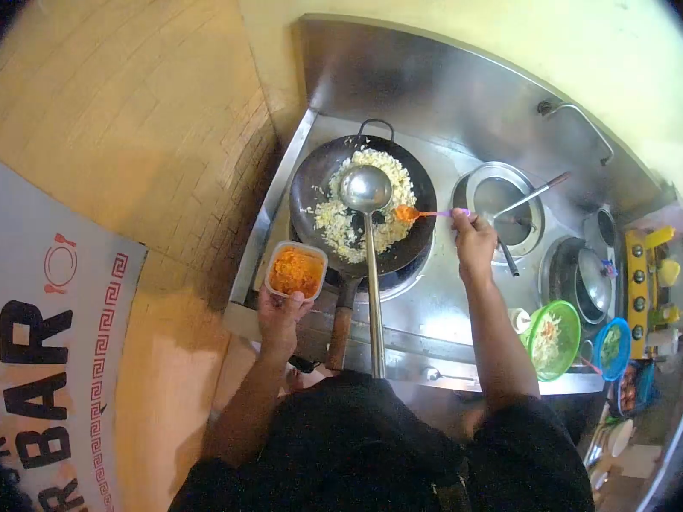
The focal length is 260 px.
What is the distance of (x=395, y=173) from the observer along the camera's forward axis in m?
0.655

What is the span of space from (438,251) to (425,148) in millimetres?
362

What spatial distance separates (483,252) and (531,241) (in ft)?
1.490

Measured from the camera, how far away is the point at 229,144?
2.566 feet

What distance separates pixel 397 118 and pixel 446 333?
696mm

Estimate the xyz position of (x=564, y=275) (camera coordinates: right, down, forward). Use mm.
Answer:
(717, 66, 618)

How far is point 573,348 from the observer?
0.513 metres

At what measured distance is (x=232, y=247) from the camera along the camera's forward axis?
1033 millimetres

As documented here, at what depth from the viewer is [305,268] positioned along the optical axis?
19.03 inches

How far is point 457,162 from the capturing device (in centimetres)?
76.2

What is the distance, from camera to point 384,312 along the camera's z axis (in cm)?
68.1

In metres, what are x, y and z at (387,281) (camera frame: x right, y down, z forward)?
(0.107, 0.059, 0.606)

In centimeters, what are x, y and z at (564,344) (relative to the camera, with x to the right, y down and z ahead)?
(67.2, 27.0, 54.8)

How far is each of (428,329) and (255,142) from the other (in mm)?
902

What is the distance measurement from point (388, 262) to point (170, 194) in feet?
1.955

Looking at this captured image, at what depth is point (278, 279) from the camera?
0.463 m

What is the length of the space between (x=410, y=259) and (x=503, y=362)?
1.096 feet

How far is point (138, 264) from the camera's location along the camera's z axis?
1.727ft
